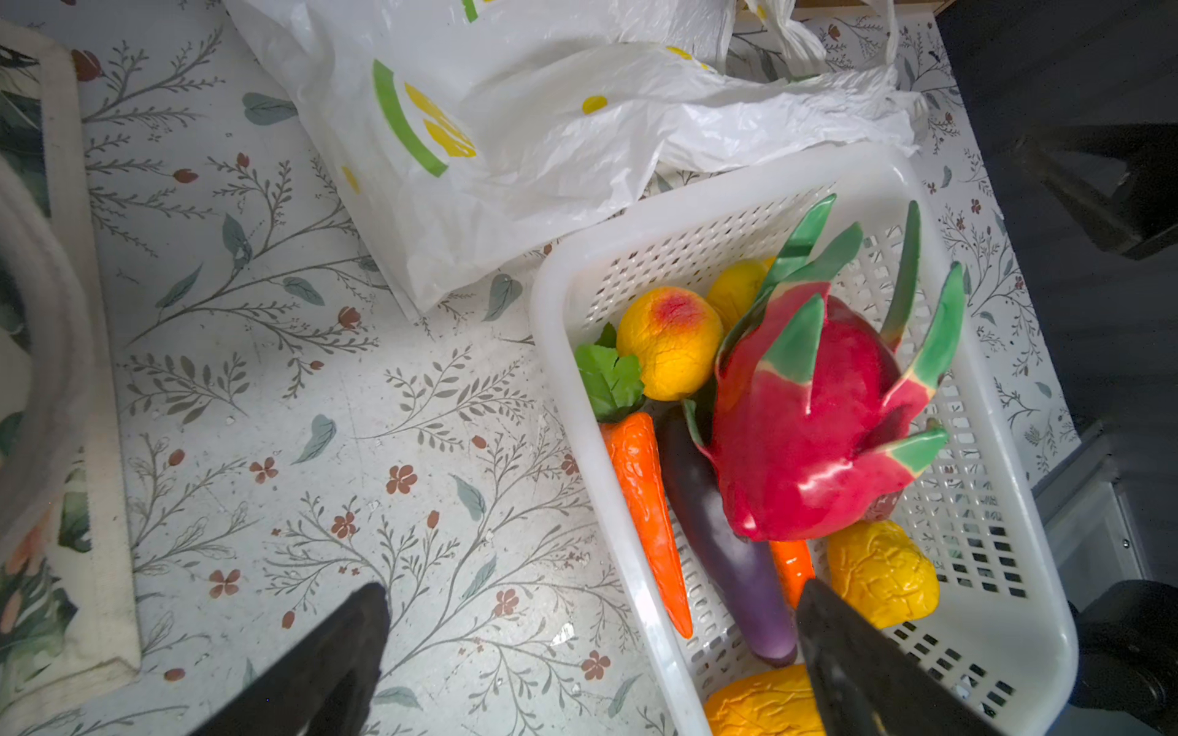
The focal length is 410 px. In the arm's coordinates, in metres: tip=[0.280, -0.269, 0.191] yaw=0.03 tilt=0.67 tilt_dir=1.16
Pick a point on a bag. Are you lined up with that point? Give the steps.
Bag: pixel (464, 139)
Spot straight below the gripper: (493, 493)
Error right in the picture: about -0.027 m
Error up in the picture: about 0.169 m
Picture right, in the arm's axes = (cos(yaw), sin(yaw)) = (cos(0.03), sin(0.03)) = (1.000, 0.030)
Picture up, in the arm's axes = (-sin(yaw), cos(yaw)) = (-0.030, 1.000)
Move = error right * picture right + error up * picture up = -0.027 * (1.000, 0.030) + 0.169 * (-0.030, 1.000) = (-0.032, 0.168) m
Target = tip + move = (0.280, -0.269) + (-0.032, 0.168) = (0.248, -0.101) m
Length of the move = sqrt((-0.032)^2 + 0.168^2) = 0.171 m
Lined up (within 0.02 m)? 0.171 >= 0.02, so no
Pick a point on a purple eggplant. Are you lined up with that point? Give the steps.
Purple eggplant: pixel (738, 560)
Spot straight below the gripper: (493, 493)
Error right in the picture: about 0.142 m
Error up in the picture: about -0.038 m
Picture right, in the arm's axes = (cos(yaw), sin(yaw)) = (cos(0.03), sin(0.03)) = (1.000, 0.030)
Picture up, in the arm's axes = (-sin(yaw), cos(yaw)) = (-0.030, 1.000)
Move = error right * picture right + error up * picture up = 0.142 * (1.000, 0.030) + (-0.038) * (-0.030, 1.000) = (0.143, -0.034) m
Target = tip + move = (0.280, -0.269) + (0.143, -0.034) = (0.423, -0.303) m
Length of the move = sqrt(0.143^2 + (-0.034)^2) = 0.147 m
Lined up (within 0.02 m)? 0.147 >= 0.02, so no
